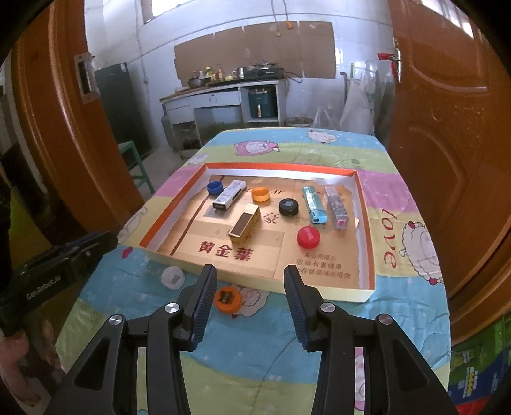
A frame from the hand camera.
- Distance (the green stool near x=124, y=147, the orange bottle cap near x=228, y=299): 157.5 cm
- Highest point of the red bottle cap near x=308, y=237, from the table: 1.6 cm
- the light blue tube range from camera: 26.5 cm
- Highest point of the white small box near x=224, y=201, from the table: 1.8 cm
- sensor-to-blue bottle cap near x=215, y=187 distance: 36.6 cm
